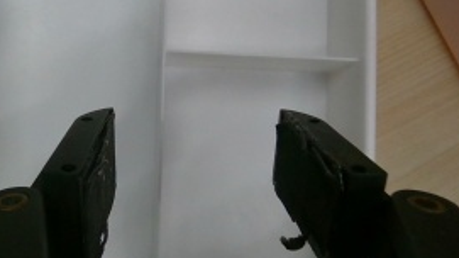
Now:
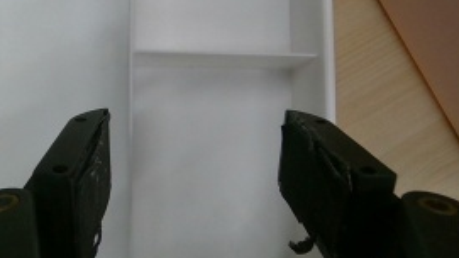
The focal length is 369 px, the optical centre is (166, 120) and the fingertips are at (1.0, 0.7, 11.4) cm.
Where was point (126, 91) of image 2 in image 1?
[157, 89]
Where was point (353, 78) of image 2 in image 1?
[391, 84]
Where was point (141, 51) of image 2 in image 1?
[172, 51]
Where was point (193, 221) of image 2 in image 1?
[220, 224]
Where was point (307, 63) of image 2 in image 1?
[346, 67]
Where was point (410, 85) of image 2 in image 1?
[454, 92]
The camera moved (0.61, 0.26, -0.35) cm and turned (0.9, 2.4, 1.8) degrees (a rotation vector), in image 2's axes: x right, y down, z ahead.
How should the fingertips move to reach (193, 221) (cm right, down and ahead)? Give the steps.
Same point in image 1: (220, 224)
Lens distortion: small
Without the rotation = (220, 224) rotated by (-0.9, -2.4, -1.8) degrees = (208, 228)
Shift in x = 208 - 193 = 15 px
Pixels from centre = 208 - 166 = 42 px
Depth = (focal length * move right - pixels from centre * move ahead) / shift = (369 * 0.61 - 42 * (-0.35)) / 15 = (225.09 - (-14.7)) / 15 = 239.79 / 15 = 16.0 cm
Right of the camera = (x - centre x) * depth / focal length = (193 - 166) * 16.0 / 369 = 1.2 cm
Down from the camera = (y - centre y) * depth / focal length = (221 - 120) * 16.0 / 369 = 4.4 cm
From the fingertips = (right, down, depth) - fingertips = (1.2, 4.4, 16.0) - (1.0, 0.7, 11.4) = (0.2, 3.7, 4.6) cm
Would closing now pinch that exact spot? no
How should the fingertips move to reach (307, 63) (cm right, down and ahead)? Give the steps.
Same point in image 1: (346, 67)
Lens distortion: small
Without the rotation = (346, 67) rotated by (-0.9, -2.4, -1.8) degrees = (325, 69)
Shift in x = 325 - 307 = 18 px
Pixels from centre = 325 - 166 = 159 px
Depth = (focal length * move right - pixels from centre * move ahead) / shift = (369 * 0.61 - 159 * (-0.35)) / 18 = (225.09 - (-55.65)) / 18 = 280.74 / 18 = 15.6 cm
Right of the camera = (x - centre x) * depth / focal length = (307 - 166) * 15.6 / 369 = 6.0 cm
Down from the camera = (y - centre y) * depth / focal length = (63 - 120) * 15.6 / 369 = -2.4 cm
From the fingertips = (right, down, depth) - fingertips = (6.0, -2.4, 15.6) - (1.0, 0.7, 11.4) = (5.0, -3.1, 4.2) cm
Would closing now pinch that exact spot? no
